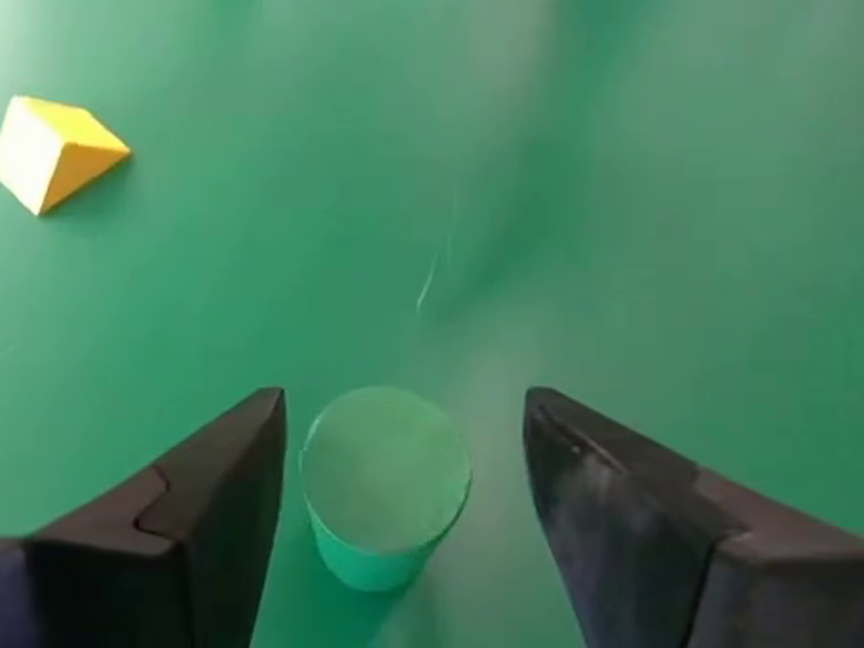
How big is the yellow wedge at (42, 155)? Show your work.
Actual size: about 3.9 cm
Edge pixels: (9, 189), (87, 111)
Size in pixels = sqrt((87 - 9)^2 + (189 - 111)^2) = 110 px
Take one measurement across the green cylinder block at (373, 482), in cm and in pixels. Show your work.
Actual size: about 2.9 cm
Edge pixels: (308, 433), (443, 535)
Size in pixels = sqrt((443 - 308)^2 + (535 - 433)^2) = 169 px
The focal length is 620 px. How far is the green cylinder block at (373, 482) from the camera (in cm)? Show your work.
Distance from the camera = focal length * actual size / size in pixels = 620 * 2.9 / 169 = 10.6 cm
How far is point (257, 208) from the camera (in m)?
0.212
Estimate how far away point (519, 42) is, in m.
0.253
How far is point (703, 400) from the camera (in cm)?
17.8
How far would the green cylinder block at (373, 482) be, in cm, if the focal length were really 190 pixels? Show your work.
Distance from the camera = focal length * actual size / size in pixels = 190 * 2.9 / 169 = 3.3 cm
